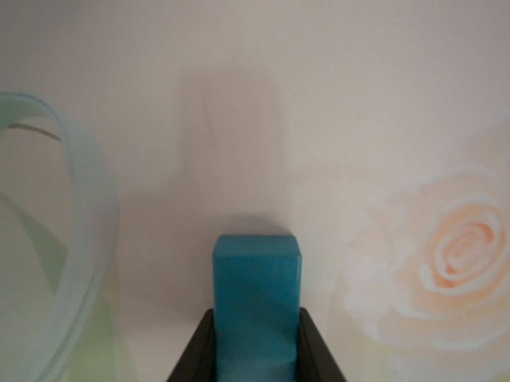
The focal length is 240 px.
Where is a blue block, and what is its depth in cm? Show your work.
Pixel: (257, 262)
Edges: (214, 321), (298, 321)
Apparent span = 298 - 214 = 84 px
Physical span ≈ 2.8 cm
Depth = focal length * physical span / apparent span = 240 * 2.8 / 84 = 8.0 cm
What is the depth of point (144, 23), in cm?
7.6
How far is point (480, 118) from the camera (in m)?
0.081
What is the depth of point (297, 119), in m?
0.080
